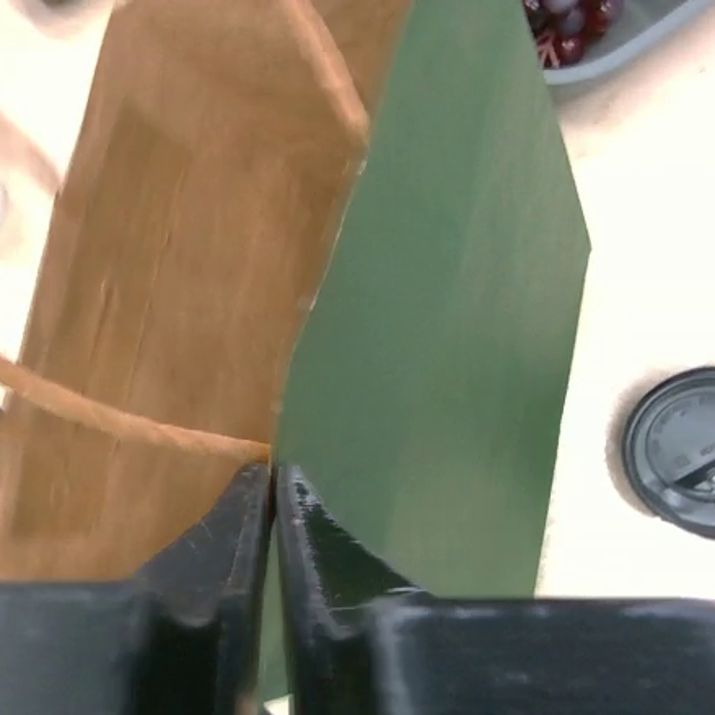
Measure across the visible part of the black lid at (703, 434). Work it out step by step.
Real span ~ 9.1 cm
Endpoints: (703, 368), (703, 535)
Apparent span = 535 - 368 = 167 px
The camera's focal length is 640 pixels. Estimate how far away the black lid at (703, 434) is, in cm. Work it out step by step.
Depth = focal length * real span / apparent span = 640 * 9.1 / 167 = 34.9 cm
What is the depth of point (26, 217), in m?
0.520
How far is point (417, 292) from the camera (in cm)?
19.3
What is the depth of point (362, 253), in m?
0.163
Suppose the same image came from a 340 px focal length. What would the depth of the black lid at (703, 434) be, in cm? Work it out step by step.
Depth = focal length * real span / apparent span = 340 * 9.1 / 167 = 18.5 cm
